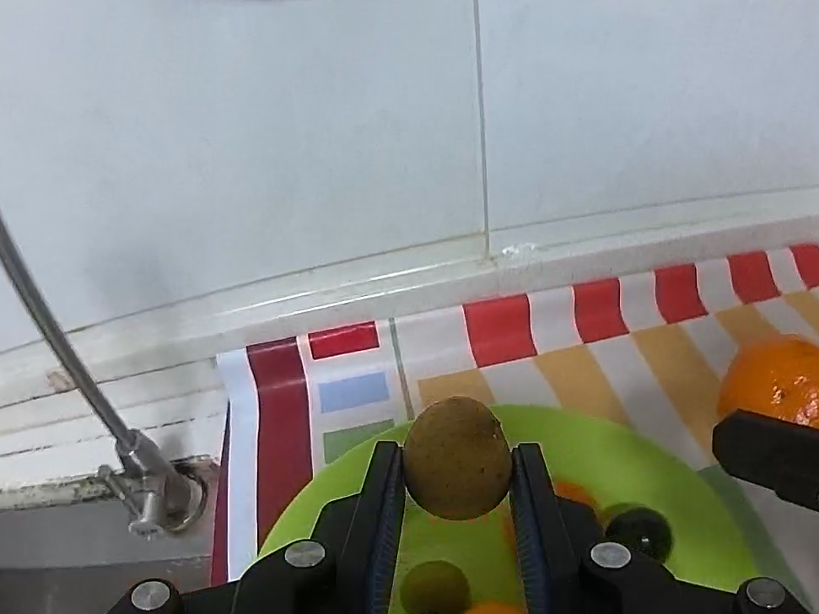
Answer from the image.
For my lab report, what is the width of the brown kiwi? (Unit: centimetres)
2.4 centimeters.
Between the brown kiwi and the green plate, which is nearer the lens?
The brown kiwi.
